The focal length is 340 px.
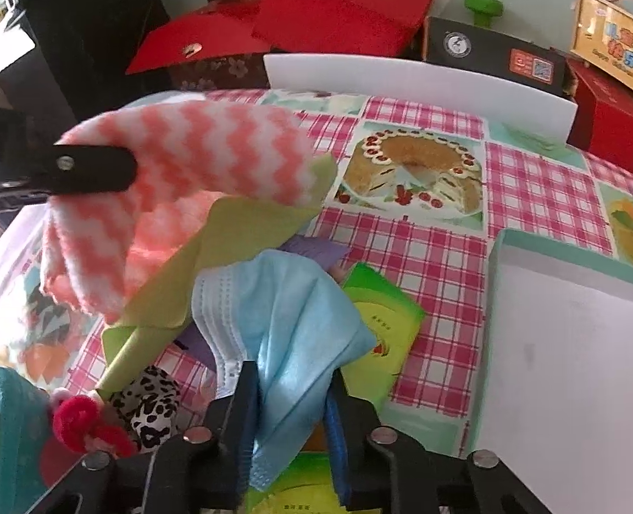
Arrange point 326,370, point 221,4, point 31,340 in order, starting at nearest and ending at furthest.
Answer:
1. point 326,370
2. point 31,340
3. point 221,4

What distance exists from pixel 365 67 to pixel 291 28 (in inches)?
4.39

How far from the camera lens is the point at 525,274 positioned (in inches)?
7.53

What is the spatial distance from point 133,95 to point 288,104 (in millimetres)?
432

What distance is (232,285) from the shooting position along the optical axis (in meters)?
0.115

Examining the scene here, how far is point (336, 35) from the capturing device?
13.90 inches

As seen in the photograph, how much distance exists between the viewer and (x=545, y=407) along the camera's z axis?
141 millimetres

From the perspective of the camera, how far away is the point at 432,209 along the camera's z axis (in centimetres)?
23.7

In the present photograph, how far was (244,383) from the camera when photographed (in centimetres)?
9.7

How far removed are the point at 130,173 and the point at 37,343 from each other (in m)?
0.197

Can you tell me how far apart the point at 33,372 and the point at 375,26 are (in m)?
0.482

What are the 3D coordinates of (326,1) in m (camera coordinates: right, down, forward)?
(0.020, -0.308, 0.322)

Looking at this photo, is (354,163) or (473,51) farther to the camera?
(473,51)

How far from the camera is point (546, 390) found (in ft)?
0.479

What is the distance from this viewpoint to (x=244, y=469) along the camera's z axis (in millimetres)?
70

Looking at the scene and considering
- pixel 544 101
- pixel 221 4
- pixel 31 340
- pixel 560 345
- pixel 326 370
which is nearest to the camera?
pixel 326 370

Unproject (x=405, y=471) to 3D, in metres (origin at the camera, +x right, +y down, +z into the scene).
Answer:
(0.021, 0.046, 0.061)

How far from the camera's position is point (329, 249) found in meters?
0.180

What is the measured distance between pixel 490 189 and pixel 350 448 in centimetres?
24.2

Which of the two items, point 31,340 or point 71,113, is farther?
point 71,113

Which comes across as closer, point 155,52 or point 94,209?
point 94,209

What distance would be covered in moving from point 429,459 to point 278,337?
0.063m

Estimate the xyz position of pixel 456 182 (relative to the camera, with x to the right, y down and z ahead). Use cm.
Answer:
(11.4, -6.1, 25.4)
